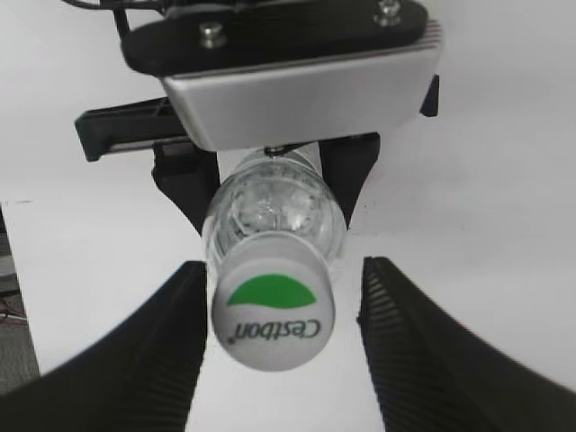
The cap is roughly 30 mm across.
